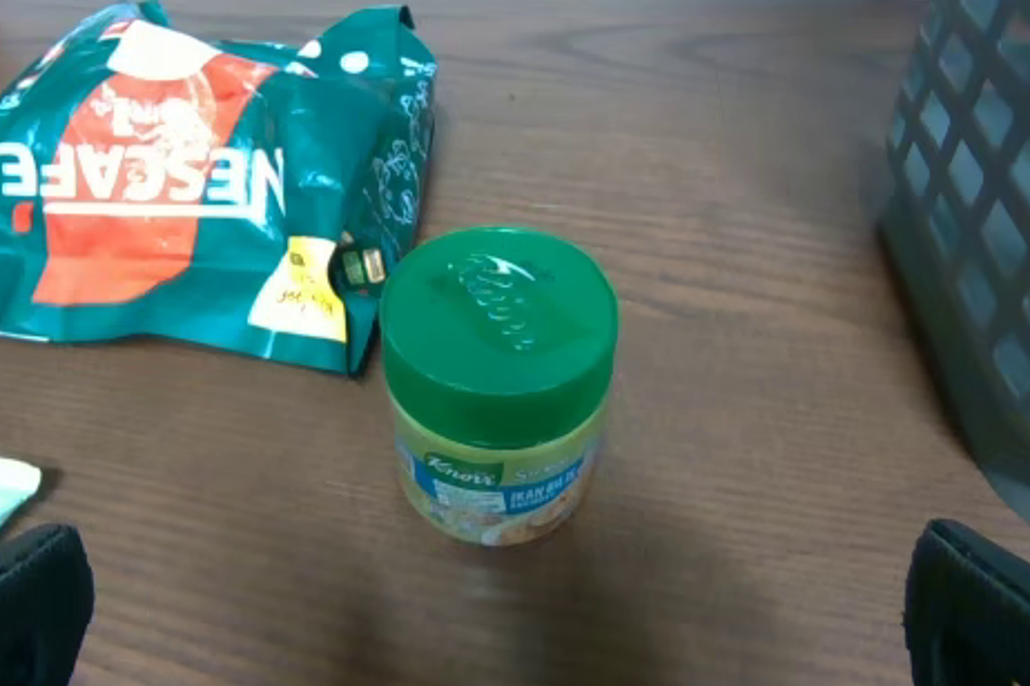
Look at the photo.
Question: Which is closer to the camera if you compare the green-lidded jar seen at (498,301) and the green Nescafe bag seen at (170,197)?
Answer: the green-lidded jar

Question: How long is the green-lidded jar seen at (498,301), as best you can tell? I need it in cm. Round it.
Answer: 10 centimeters

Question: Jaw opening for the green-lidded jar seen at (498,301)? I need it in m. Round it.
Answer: 0.06 meters

